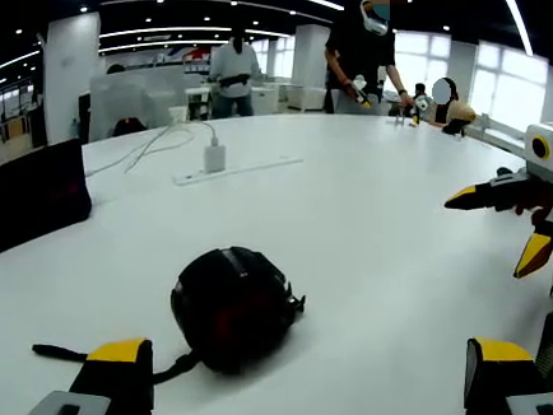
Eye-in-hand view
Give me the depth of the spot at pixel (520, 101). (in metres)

3.3

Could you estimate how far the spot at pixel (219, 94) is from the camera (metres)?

2.9

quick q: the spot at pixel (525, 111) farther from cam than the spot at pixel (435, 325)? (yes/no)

yes

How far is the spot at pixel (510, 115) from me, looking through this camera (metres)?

3.6

